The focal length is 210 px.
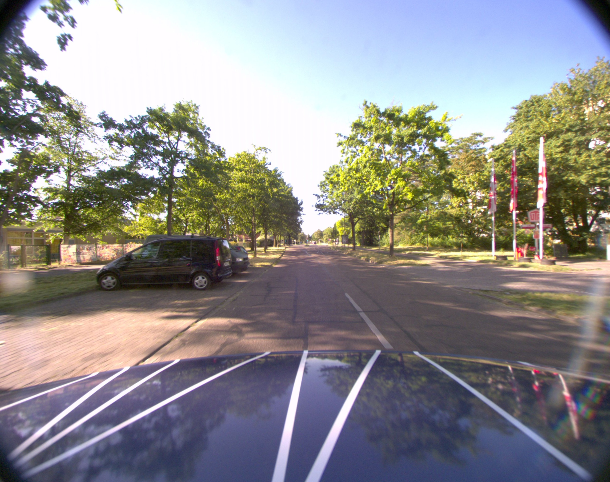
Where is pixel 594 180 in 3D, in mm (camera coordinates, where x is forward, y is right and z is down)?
(12427, 16738, -3629)

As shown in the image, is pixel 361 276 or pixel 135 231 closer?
pixel 361 276

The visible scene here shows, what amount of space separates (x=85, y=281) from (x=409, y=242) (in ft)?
142

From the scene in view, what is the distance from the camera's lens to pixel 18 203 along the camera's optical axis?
551 inches

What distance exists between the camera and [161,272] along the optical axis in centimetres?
694

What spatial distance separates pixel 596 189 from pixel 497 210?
5.50 m

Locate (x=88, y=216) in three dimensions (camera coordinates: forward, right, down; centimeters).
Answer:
(1708, -1734, -213)

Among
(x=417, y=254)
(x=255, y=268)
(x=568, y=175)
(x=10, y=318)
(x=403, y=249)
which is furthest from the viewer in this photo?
(x=403, y=249)

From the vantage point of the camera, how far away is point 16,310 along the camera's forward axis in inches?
198

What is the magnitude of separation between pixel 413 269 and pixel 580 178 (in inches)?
430

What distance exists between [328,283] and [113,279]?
748 centimetres

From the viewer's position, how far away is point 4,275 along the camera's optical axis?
1102 centimetres

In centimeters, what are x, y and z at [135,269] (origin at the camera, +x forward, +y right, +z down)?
(691, -552, 83)

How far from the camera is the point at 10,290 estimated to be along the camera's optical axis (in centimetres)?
740

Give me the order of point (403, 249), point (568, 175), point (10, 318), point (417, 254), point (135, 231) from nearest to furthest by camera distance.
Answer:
1. point (10, 318)
2. point (568, 175)
3. point (417, 254)
4. point (135, 231)
5. point (403, 249)

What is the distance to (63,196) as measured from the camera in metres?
17.4

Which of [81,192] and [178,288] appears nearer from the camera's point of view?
[178,288]

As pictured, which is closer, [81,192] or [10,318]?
[10,318]

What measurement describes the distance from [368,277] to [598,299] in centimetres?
721

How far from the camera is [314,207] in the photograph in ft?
111

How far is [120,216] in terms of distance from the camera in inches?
708

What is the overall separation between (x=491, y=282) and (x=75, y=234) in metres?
26.8

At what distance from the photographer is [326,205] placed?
29.3m
